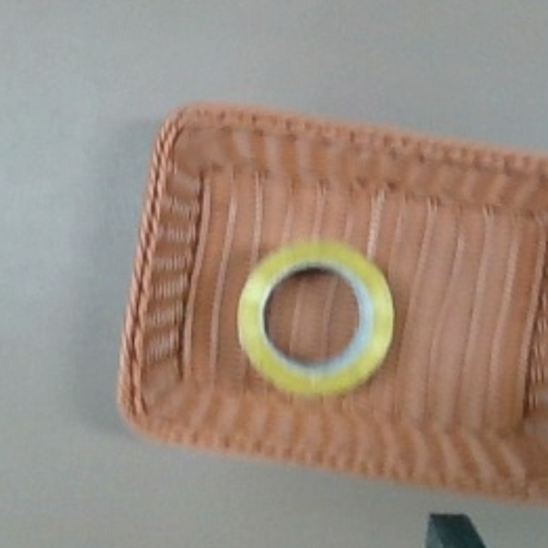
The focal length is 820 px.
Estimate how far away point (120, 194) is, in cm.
64.4
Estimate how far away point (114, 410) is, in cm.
63.7
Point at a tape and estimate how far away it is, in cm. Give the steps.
Location: (332, 376)
Edges: (238, 318), (393, 318)
Apparent size = 393 − 238 = 155 px
True size ≈ 11.9 cm
Depth = focal length × true size ÷ apparent size = 820 × 11.9 ÷ 155 = 63.0 cm
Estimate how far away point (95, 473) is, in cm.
63.5
